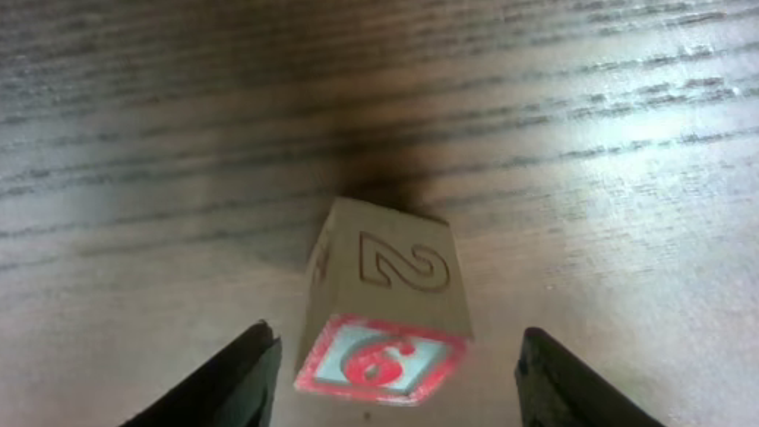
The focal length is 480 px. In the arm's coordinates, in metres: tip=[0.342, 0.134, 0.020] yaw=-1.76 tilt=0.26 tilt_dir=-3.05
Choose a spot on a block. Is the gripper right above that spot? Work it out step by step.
Block: at (388, 334)
Spot straight below the gripper: (394, 351)
Error right in the picture ≈ -0.001 m
Error up in the picture ≈ 0.010 m
Picture right, in the arm's axes = (cos(yaw), sin(yaw)) = (cos(-1.76), sin(-1.76)) = (-0.188, -0.982)
Picture up, in the arm's axes = (-sin(yaw), cos(yaw)) = (0.982, -0.188)
Move = error right × picture right + error up × picture up = -0.001 × (-0.188, -0.982) + 0.010 × (0.982, -0.188) = (0.010, -0.001) m
New position = tip + move = (0.342, 0.134) + (0.010, -0.001) = (0.352, 0.133) m
Length of the move = √(0.010² + (-0.001)²) = 0.010 m
Lined up (within 0.02 m)? 0.010 < 0.02, so yes
